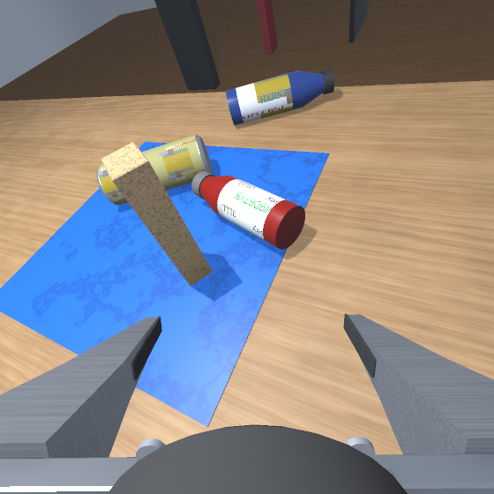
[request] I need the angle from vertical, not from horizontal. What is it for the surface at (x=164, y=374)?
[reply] approx. 90°
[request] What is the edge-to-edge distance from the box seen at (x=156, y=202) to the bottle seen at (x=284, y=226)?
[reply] approx. 0.041 m
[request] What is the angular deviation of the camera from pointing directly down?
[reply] approx. 41°
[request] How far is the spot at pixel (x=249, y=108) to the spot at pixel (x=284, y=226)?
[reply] approx. 0.241 m
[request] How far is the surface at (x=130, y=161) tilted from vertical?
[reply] approx. 90°
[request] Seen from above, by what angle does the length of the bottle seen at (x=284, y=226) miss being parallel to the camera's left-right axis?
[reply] approx. 43°
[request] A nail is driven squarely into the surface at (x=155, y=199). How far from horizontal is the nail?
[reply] approx. 0°
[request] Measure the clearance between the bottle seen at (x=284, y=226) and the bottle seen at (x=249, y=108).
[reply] approx. 0.131 m
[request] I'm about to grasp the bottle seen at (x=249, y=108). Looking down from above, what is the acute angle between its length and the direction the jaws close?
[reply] approx. 4°
